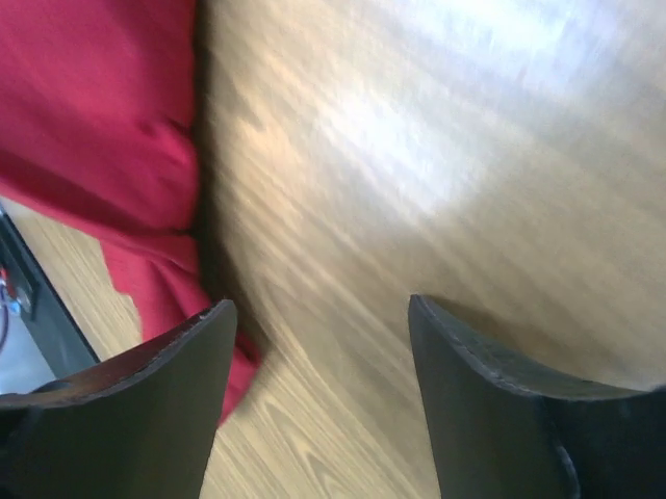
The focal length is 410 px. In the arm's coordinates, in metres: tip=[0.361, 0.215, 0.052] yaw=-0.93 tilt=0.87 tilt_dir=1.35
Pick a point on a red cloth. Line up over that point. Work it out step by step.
Red cloth: pixel (98, 156)
Spot straight below the gripper: (355, 289)
Gap right in the image ≈ -0.099 m
Gap up in the image ≈ 0.053 m
Image right, in the arm's axes = (cos(yaw), sin(yaw)) = (cos(-0.93), sin(-0.93)) = (0.598, -0.802)
Image up, in the arm's axes = (-sin(yaw), cos(yaw)) = (0.802, 0.598)
Move = gap right × image right + gap up × image up = -0.099 × (0.598, -0.802) + 0.053 × (0.802, 0.598) = (-0.017, 0.111) m
Goal = tip + move = (0.361, 0.215) + (-0.017, 0.111) = (0.344, 0.326) m
Distance to move = √((-0.017)² + 0.111²) = 0.112 m
Already lined up (within 0.02 m)? 0.112 ≥ 0.02, so no
